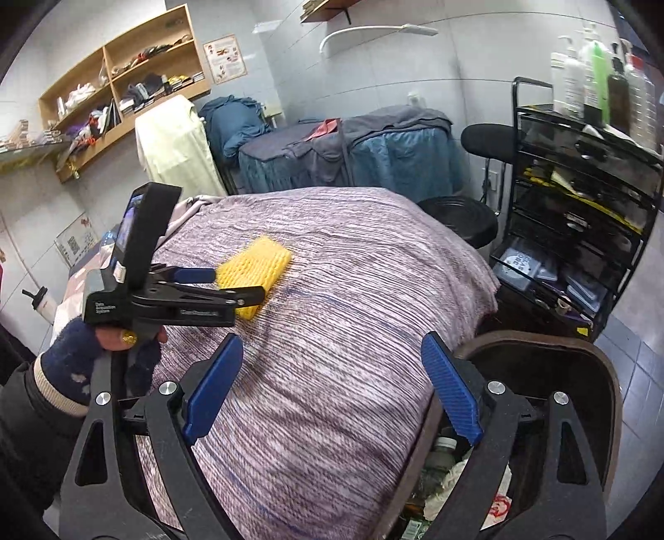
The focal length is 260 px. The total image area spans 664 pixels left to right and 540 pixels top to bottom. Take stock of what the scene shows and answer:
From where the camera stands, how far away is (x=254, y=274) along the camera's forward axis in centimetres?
25.8

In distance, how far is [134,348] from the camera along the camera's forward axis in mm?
158

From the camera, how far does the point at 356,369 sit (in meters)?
0.17

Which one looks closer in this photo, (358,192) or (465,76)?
(358,192)

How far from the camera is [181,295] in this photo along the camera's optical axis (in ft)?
0.54

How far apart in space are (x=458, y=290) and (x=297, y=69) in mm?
2427

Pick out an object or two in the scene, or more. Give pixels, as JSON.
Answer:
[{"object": "trash bin", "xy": [602, 374]}]

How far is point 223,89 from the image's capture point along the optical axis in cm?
208.3

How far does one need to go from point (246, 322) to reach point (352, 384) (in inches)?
5.65

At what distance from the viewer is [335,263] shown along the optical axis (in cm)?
24.1

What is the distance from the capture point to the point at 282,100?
2416 millimetres

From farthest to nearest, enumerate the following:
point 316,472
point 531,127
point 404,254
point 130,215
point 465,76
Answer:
point 465,76
point 531,127
point 404,254
point 130,215
point 316,472

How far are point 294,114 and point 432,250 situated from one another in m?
2.66

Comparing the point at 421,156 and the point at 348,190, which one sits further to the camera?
the point at 421,156

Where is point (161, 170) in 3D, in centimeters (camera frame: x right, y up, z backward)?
(-106.5, 60.6, -123.6)

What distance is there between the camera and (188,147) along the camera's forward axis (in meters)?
1.27

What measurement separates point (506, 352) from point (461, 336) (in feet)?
0.17

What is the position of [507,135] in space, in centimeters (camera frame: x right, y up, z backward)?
(55.1, 42.1, -58.8)
